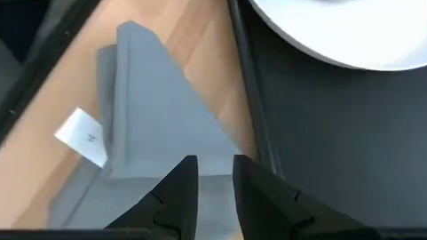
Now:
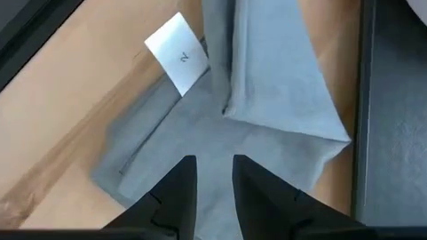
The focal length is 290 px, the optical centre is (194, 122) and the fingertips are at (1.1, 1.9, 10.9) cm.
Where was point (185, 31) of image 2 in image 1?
[87, 119]
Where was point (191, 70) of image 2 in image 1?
[101, 147]
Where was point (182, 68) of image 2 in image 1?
[92, 146]
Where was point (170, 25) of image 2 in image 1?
[74, 118]
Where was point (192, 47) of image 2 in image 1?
[96, 130]
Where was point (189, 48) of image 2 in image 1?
[94, 131]
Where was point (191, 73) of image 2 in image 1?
[101, 149]
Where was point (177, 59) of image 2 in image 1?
[86, 140]
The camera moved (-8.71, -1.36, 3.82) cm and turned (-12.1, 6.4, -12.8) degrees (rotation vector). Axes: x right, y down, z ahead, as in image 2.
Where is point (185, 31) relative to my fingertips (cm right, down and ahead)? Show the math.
In image 1: (87, 119)
Lens distortion: small
Corrected for the turn = (87, 119) rotated by (12.1, -6.4, 12.8) degrees = (55, 26)
Parallax in x = 55 - 185 = -130 px
Pixels from centre = 55 - 194 = -139 px
Depth = (focal length * move right - pixels from centre * move ahead) / parallax = (290 * (-8.71) - (-139) * 3.82) / (-130) = (-2525.9 - (-530.98)) / (-130) = -1994.92 / (-130) = 15.3 cm
Right of the camera = (x - centre x) * depth / focal length = (185 - 194) * 15.3 / 290 = -0.5 cm
Down from the camera = (y - centre y) * depth / focal length = (31 - 122) * 15.3 / 290 = -4.8 cm
From the fingertips = (right, down, depth) - fingertips = (-0.5, -4.8, 15.3) - (1.1, 1.9, 10.9) = (-1.6, -6.7, 4.4) cm
If I closed now, would that point be between the fingertips? no
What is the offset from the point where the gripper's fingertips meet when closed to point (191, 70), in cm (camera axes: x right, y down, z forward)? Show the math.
In image 1: (101, 147)
Lens distortion: small
Corrected for the turn = (101, 147) rotated by (12.1, -6.4, 12.8) degrees = (66, 59)
Parallax in x = 66 - 191 = -125 px
Pixels from centre = 66 - 194 = -128 px
Depth = (focal length * move right - pixels from centre * move ahead) / parallax = (290 * (-8.71) - (-128) * 3.82) / (-125) = (-2525.9 - (-488.96)) / (-125) = -2036.94 / (-125) = 16.3 cm
Right of the camera = (x - centre x) * depth / focal length = (191 - 194) * 16.3 / 290 = -0.2 cm
Down from the camera = (y - centre y) * depth / focal length = (70 - 122) * 16.3 / 290 = -2.9 cm
From the fingertips = (right, down, depth) - fingertips = (-0.2, -2.9, 16.3) - (1.1, 1.9, 10.9) = (-1.3, -4.8, 5.4) cm
If I closed now, would that point be between the fingertips? no
